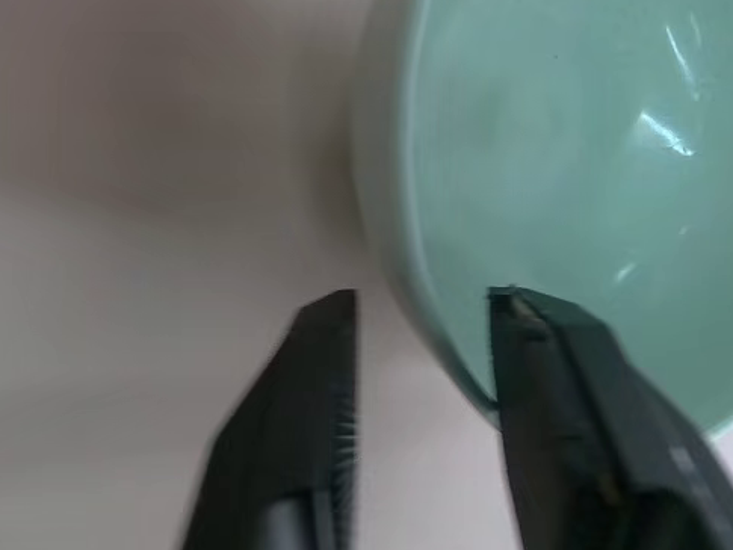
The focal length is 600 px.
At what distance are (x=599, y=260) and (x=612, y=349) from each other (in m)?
0.085

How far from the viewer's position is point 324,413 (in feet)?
0.232

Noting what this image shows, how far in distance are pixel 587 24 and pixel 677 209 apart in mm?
54

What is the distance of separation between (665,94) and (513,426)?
0.358 ft

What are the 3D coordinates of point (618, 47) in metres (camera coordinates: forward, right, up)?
(0.140, 0.061, 0.055)

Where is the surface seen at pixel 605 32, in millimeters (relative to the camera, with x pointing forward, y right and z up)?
(137, 56, 57)

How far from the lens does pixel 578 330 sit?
0.076m

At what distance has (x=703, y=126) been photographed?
0.151 metres

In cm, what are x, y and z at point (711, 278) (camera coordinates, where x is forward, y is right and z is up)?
(15.1, 8.8, -0.1)

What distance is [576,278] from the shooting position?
0.490 feet

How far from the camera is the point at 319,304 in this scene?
3.48 inches

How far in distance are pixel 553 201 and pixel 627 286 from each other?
3.0 centimetres

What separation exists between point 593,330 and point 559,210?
0.078 m

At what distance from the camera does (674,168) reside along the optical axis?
0.154m

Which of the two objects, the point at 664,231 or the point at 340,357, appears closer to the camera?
the point at 340,357

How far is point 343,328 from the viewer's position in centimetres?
8.4

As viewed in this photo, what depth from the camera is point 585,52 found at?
13.8 centimetres

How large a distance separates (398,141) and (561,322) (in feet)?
0.104

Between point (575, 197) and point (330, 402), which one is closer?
point (330, 402)

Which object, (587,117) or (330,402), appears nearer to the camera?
(330,402)

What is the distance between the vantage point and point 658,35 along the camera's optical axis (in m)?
0.140
